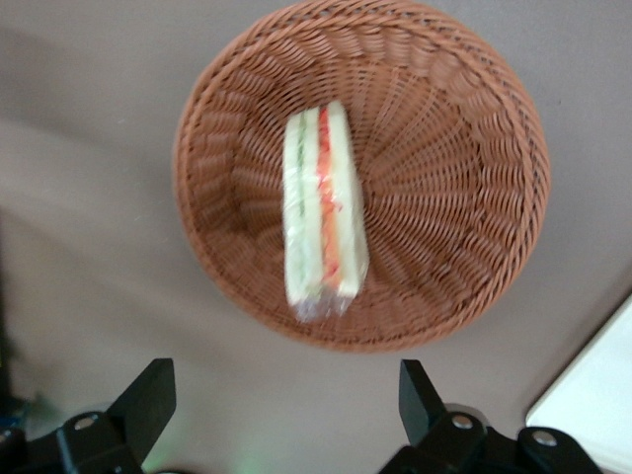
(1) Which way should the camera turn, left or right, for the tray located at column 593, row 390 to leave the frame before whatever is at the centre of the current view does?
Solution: left
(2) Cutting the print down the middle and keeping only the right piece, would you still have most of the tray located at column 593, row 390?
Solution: yes
